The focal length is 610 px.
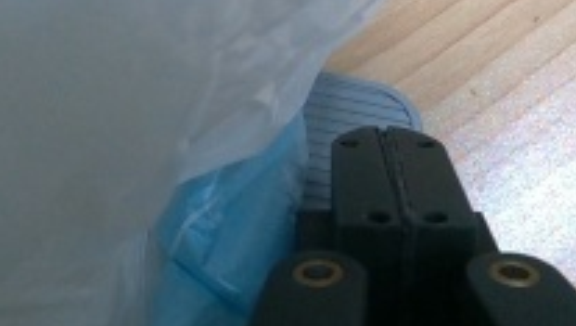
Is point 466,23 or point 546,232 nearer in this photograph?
point 546,232

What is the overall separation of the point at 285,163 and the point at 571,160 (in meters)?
0.07

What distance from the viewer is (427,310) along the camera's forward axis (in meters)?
0.08

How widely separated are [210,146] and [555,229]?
0.232ft

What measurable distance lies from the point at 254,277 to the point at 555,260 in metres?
0.06

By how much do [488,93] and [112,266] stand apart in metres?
0.09

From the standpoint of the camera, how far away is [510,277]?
7.4 centimetres

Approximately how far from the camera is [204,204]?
10.5 cm

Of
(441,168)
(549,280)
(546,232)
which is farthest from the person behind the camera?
(546,232)

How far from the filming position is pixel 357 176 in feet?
0.31

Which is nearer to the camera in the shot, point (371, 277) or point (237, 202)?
point (371, 277)

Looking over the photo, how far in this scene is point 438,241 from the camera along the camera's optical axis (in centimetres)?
8.0

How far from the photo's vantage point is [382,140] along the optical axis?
105mm

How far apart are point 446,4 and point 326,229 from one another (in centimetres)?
9.4

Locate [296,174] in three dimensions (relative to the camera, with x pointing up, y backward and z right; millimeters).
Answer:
(-2, -108, 2)

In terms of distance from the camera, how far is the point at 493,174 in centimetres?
12.8

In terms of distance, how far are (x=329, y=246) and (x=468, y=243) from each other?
0.067ft

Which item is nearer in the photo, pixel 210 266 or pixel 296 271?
pixel 296 271

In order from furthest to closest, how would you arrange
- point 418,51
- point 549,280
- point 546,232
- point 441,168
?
point 418,51 > point 546,232 > point 441,168 > point 549,280

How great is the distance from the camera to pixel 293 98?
110mm

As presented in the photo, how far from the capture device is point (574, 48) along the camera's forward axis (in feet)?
0.47

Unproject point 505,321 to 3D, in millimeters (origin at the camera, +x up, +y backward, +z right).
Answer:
(-17, -63, 24)

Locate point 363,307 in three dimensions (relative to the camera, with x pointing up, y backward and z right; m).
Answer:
(-0.016, -0.067, 0.009)
